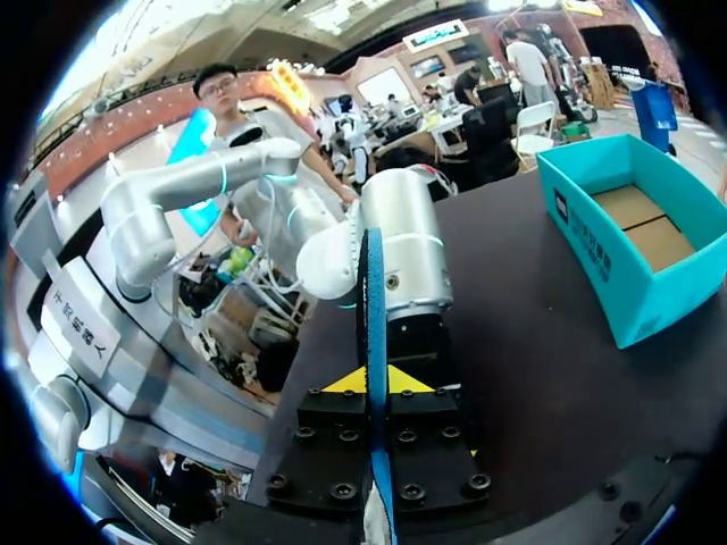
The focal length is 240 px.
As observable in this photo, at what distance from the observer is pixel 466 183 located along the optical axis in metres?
1.448

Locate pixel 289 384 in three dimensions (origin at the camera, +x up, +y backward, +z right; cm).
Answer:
(-24.3, -48.9, -20.9)

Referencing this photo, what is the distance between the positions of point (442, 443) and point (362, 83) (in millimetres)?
7202

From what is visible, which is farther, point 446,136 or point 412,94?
point 412,94

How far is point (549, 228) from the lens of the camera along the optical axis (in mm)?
398

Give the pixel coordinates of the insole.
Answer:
[372, 319]

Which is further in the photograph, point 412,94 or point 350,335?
point 412,94

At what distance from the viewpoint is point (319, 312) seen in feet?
2.087

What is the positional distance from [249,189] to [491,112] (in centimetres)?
137.8

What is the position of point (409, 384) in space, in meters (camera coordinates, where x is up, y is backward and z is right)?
(-0.045, -0.094, 0.013)

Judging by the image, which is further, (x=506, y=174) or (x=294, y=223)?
(x=506, y=174)

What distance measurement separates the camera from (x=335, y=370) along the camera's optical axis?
452 mm

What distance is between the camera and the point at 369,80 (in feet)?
15.693

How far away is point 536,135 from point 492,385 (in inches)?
78.89

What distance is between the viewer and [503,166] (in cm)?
130.6

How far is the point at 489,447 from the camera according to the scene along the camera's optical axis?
0.218 meters

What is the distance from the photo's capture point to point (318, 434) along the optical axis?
0.226ft

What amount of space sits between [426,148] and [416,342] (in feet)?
7.814
